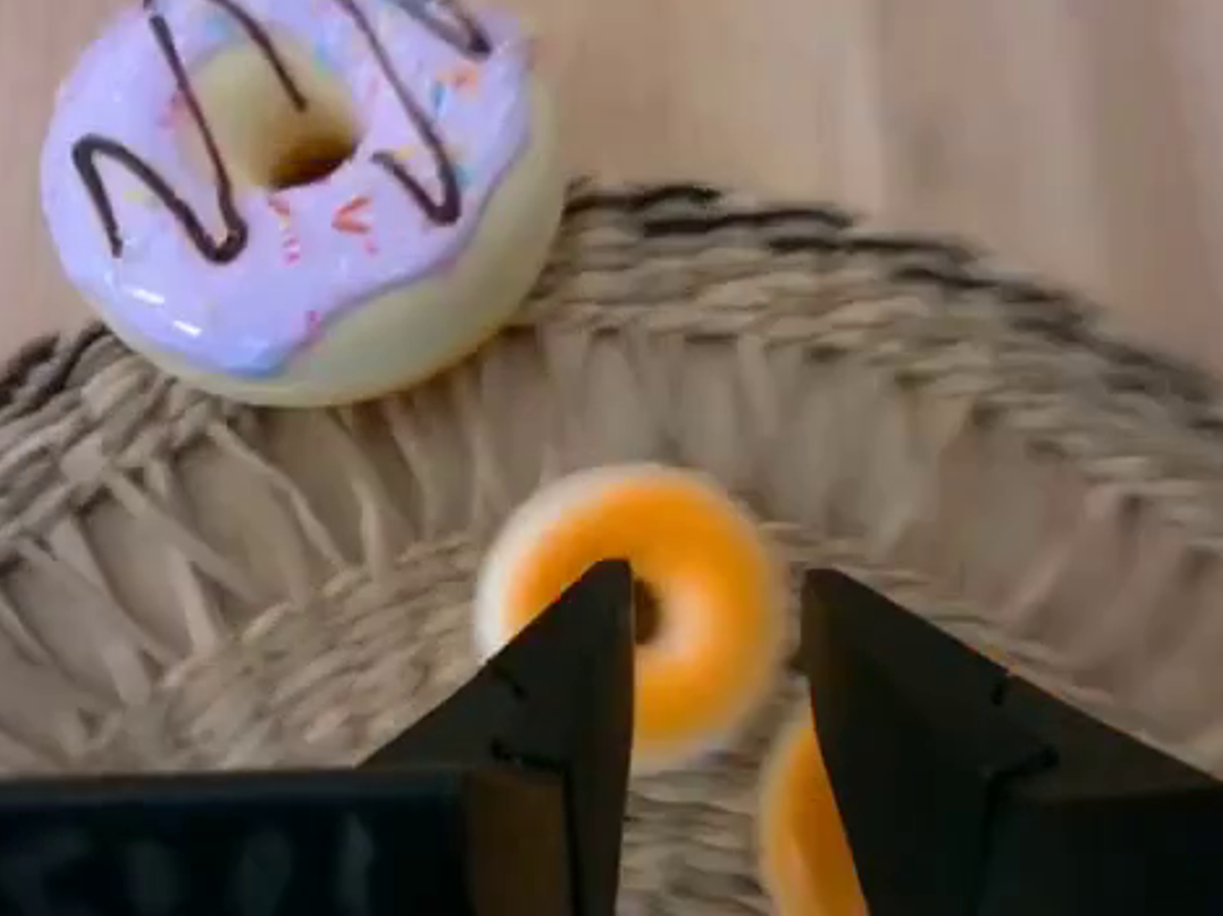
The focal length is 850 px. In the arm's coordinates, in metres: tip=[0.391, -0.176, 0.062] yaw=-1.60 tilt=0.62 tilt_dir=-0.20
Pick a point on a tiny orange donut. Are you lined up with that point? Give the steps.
Tiny orange donut: pixel (648, 515)
Where the gripper would land, going straight down: (693, 619)
Gap right in the picture ≈ -0.007 m
Gap up in the picture ≈ 0.017 m
Picture right, in the arm's axes = (cos(yaw), sin(yaw)) = (cos(-1.60), sin(-1.60)) = (-0.029, -1.000)
Picture up, in the arm's axes = (-sin(yaw), cos(yaw)) = (1.000, -0.029)
Move = gap right × picture right + gap up × picture up = -0.007 × (-0.029, -1.000) + 0.017 × (1.000, -0.029) = (0.017, 0.007) m
New position = tip + move = (0.391, -0.176) + (0.017, 0.007) = (0.408, -0.169) m
Length of the move = √(0.017² + 0.007²) = 0.018 m
Lined up (within 0.02 m)? 0.018 < 0.02, so yes
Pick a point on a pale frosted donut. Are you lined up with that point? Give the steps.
Pale frosted donut: pixel (306, 183)
Where the gripper would land, going straight down: (693, 619)
Gap right in the picture ≈ -0.066 m
Gap up in the picture ≈ 0.071 m
Picture right, in the arm's axes = (cos(yaw), sin(yaw)) = (cos(-1.60), sin(-1.60)) = (-0.029, -1.000)
Picture up, in the arm's axes = (-sin(yaw), cos(yaw)) = (1.000, -0.029)
Move = gap right × picture right + gap up × picture up = -0.066 × (-0.029, -1.000) + 0.071 × (1.000, -0.029) = (0.073, 0.064) m
New position = tip + move = (0.391, -0.176) + (0.073, 0.064) = (0.464, -0.112) m
Length of the move = √(0.073² + 0.064²) = 0.097 m
Lined up (within 0.02 m)? 0.097 ≥ 0.02, so no
